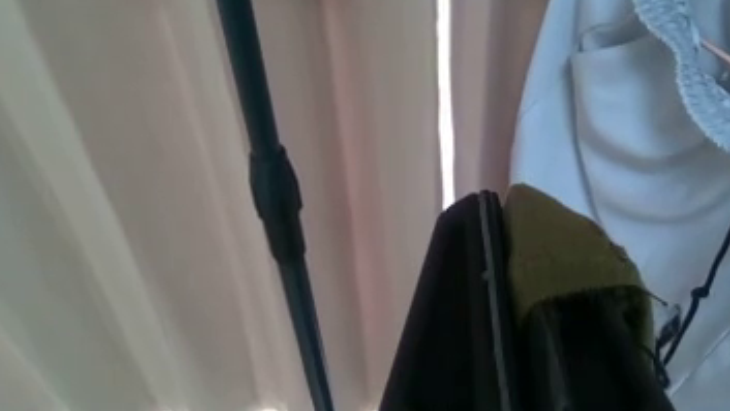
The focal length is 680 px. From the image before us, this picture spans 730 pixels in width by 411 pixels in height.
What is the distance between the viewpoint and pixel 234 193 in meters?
0.711

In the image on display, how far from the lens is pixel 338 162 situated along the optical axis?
68.9 centimetres

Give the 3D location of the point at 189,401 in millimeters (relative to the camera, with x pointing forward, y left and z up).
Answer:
(1068, 272, -308)

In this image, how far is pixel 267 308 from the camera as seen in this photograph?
0.835m

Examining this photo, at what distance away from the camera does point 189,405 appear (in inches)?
42.47

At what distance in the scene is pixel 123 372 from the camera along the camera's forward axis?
3.408ft

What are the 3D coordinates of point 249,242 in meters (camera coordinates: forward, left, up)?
(0.764, 0.126, -0.042)

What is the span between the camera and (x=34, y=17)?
613 millimetres

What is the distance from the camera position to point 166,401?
109.1cm

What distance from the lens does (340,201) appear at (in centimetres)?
72.5

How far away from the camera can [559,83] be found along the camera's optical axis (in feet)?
1.554
